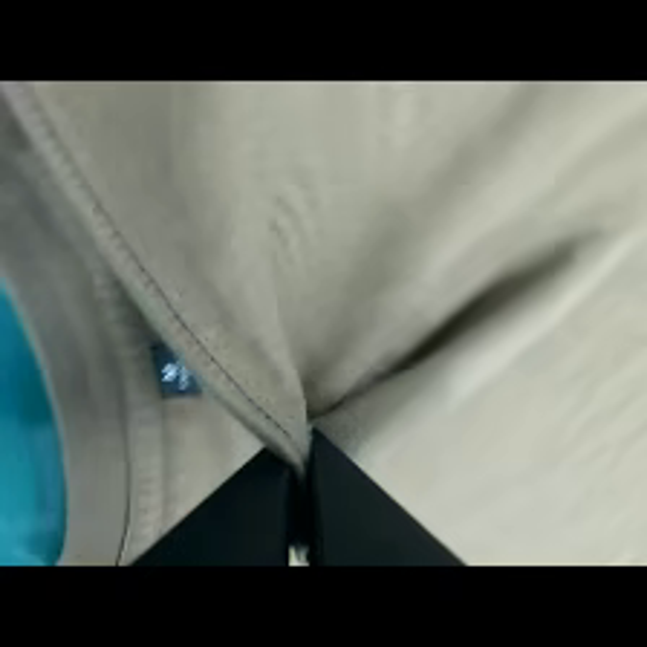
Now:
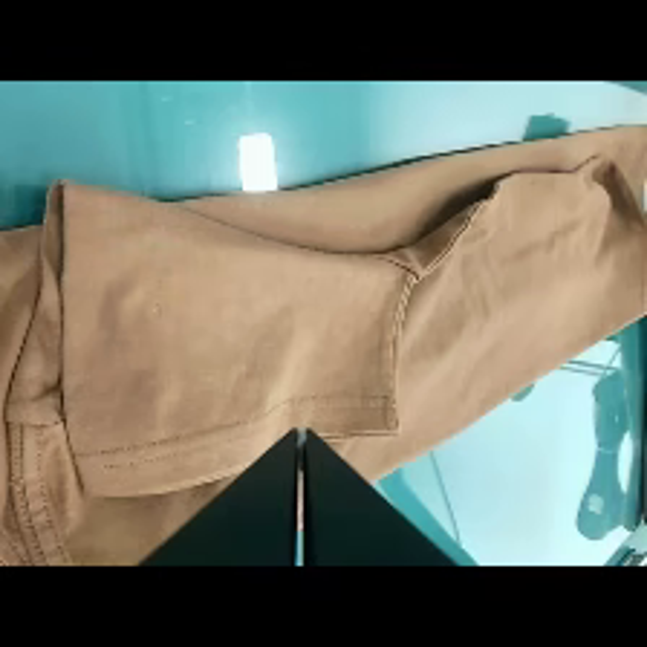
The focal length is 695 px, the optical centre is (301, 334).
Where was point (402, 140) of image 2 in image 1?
out of view
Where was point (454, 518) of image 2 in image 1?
out of view
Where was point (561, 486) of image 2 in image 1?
out of view
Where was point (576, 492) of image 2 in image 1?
out of view
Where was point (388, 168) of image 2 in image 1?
out of view
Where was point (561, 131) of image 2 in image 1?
out of view
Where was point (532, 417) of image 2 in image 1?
out of view
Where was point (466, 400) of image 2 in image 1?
out of view
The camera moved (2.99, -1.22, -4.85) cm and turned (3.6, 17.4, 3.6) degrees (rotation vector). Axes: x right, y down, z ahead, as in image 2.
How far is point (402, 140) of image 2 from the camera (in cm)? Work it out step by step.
In image 1: out of view, so can't triangulate
Estimated depth ~ 39.5 cm
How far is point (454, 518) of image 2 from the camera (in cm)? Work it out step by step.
In image 1: out of view, so can't triangulate
Estimated depth ~ 49.6 cm
